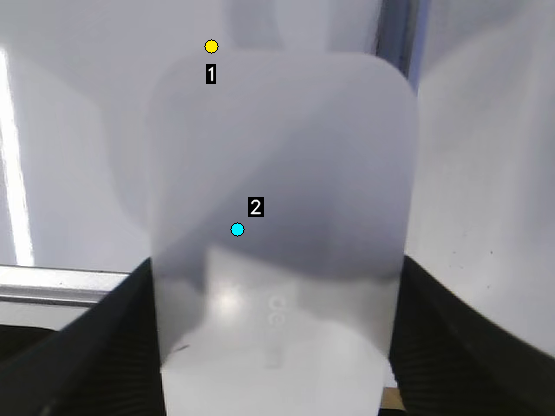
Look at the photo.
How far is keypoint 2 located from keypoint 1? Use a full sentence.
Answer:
The distance from keypoint 2 to keypoint 1 is 10.4 cm.
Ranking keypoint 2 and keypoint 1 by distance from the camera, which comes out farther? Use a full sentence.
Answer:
Out of keypoint 2 and keypoint 1, the one further from the camera is keypoint 1.
